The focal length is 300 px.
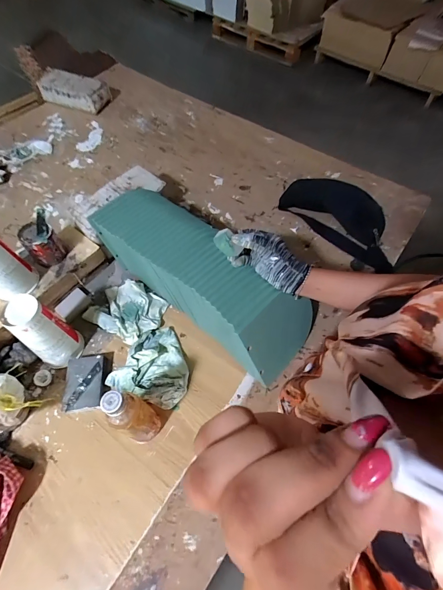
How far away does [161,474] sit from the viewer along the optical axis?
509 millimetres

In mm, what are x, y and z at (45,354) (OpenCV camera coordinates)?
(-333, 112, 573)

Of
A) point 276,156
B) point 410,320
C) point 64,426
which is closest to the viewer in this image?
point 410,320

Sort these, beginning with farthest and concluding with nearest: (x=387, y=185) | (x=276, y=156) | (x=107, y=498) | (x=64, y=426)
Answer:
1. (x=276, y=156)
2. (x=387, y=185)
3. (x=64, y=426)
4. (x=107, y=498)

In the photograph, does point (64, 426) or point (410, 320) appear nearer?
point (410, 320)

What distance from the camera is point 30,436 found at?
1.821ft

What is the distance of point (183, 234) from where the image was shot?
0.608 m

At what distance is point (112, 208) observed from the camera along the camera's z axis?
2.219 ft

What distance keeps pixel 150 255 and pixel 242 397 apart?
1.056ft

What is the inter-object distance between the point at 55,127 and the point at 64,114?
68mm

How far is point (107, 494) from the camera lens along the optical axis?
500 millimetres

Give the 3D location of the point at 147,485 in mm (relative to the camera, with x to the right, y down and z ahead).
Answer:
(-123, 315, 502)

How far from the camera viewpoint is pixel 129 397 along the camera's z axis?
0.440 m

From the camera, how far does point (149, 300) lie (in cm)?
67.6

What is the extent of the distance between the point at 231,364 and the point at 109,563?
0.353 meters

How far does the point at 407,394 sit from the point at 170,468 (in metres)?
0.445

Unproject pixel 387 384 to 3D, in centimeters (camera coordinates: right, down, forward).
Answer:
(10.8, 5.8, 19.8)

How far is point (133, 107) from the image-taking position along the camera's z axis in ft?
3.612

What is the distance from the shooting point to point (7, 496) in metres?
0.475

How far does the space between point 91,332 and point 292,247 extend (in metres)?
0.525

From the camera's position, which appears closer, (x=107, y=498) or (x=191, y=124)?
(x=107, y=498)

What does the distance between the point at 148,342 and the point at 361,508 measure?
1.917ft

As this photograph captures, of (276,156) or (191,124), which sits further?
(191,124)
